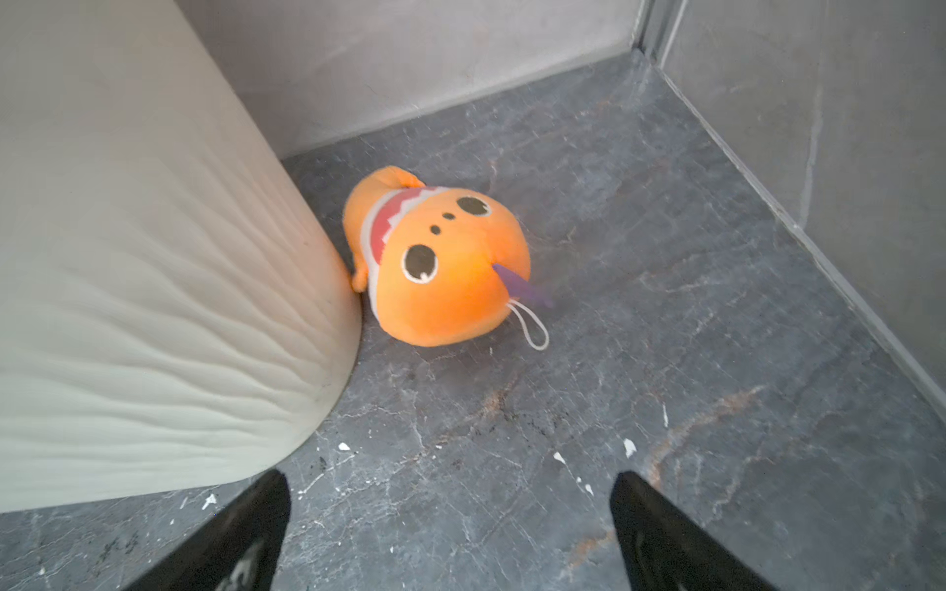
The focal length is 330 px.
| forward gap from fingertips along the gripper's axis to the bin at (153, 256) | 5 centimetres |
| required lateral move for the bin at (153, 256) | left |
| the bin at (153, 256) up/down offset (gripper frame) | up by 5 centimetres |
